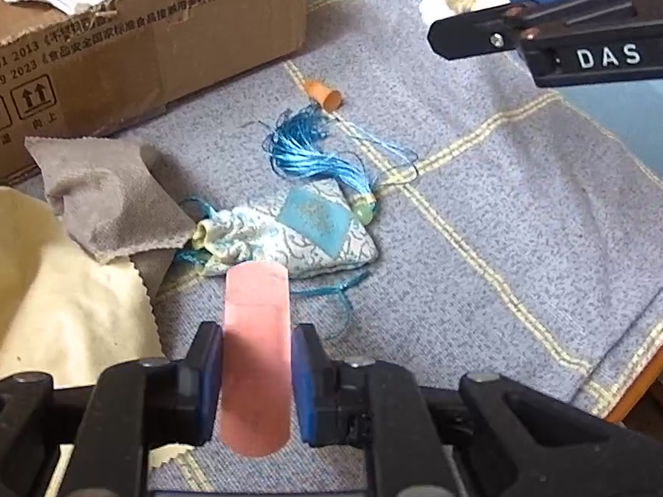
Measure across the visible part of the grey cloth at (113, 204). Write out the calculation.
True size ≈ 4.5 cm
Opposite edges: (65, 228), (160, 182)
Apparent size = sqrt((160 - 65)^2 + (228 - 182)^2) = 106 px
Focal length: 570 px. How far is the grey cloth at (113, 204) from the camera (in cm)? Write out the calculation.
Depth = focal length * true size / apparent size = 570 * 4.5 / 106 = 24.2 cm
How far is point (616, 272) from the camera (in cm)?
23.8
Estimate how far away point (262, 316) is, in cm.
15.6
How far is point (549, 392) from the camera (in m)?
0.20
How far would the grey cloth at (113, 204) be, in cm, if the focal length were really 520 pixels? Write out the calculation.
Depth = focal length * true size / apparent size = 520 * 4.5 / 106 = 22.1 cm
